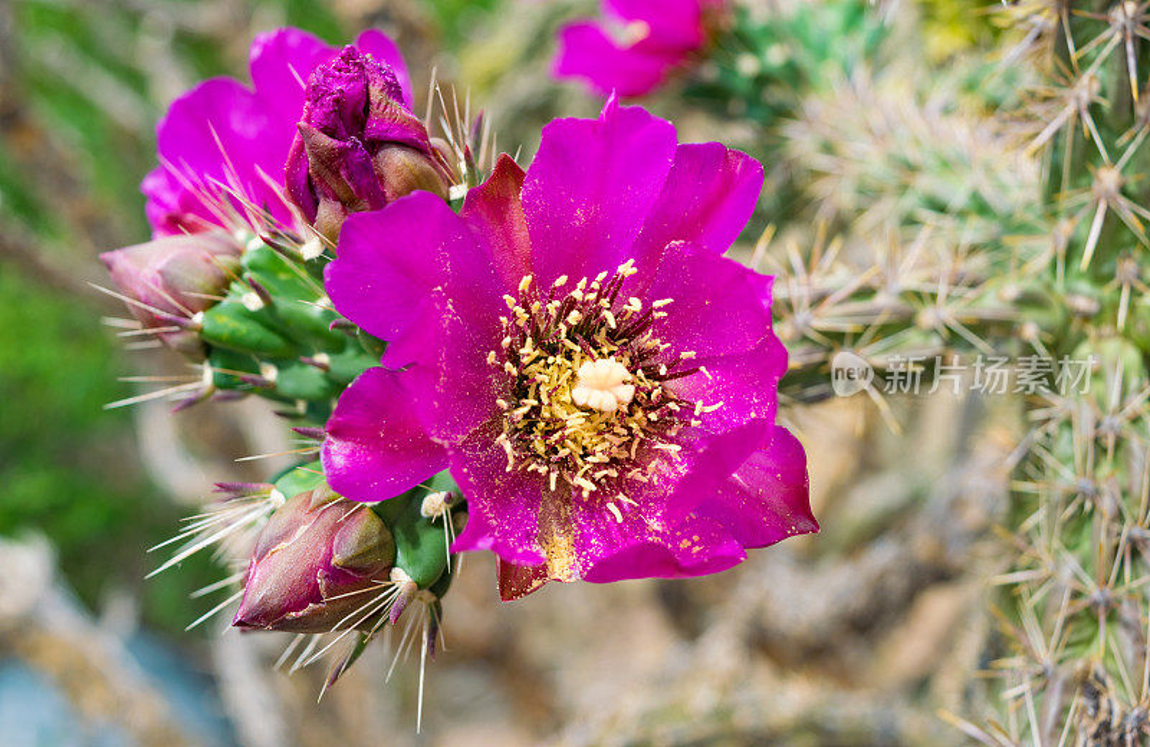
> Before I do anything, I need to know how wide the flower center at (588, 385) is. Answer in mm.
26
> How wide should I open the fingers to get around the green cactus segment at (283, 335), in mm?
22
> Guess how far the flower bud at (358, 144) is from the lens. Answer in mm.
174
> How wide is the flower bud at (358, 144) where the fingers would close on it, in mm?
19
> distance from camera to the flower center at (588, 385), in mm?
173
